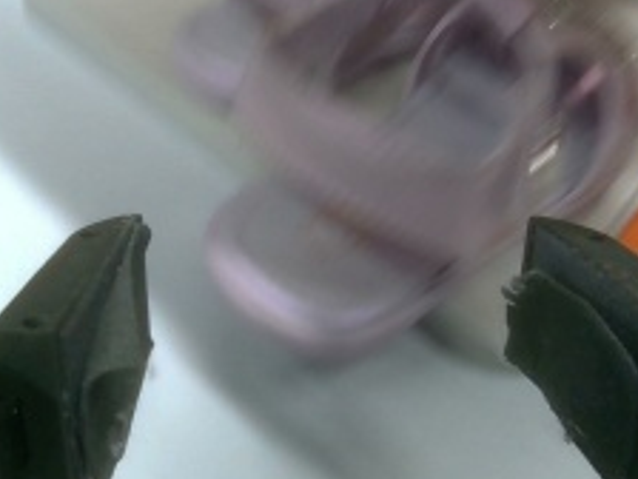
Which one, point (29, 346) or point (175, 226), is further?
point (175, 226)

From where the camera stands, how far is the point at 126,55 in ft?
0.694

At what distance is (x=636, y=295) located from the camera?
0.077 m

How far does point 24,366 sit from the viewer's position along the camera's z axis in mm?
65

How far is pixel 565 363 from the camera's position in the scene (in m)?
0.091

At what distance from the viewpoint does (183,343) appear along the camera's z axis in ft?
0.528

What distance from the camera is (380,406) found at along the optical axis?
6.34 inches

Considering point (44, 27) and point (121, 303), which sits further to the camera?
point (44, 27)

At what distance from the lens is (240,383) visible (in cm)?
15.8

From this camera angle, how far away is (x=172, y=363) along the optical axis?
15.7 centimetres

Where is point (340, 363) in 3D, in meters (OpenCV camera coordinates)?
(0.005, 0.033, 0.166)

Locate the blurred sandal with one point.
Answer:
(414, 141)

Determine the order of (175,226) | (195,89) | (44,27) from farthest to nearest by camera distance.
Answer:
1. (44,27)
2. (195,89)
3. (175,226)

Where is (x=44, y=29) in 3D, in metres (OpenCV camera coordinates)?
(-0.105, -0.080, 0.226)

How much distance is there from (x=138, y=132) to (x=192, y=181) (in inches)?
1.10

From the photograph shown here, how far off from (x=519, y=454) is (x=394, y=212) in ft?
0.234

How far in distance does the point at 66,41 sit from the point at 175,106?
5.9 centimetres
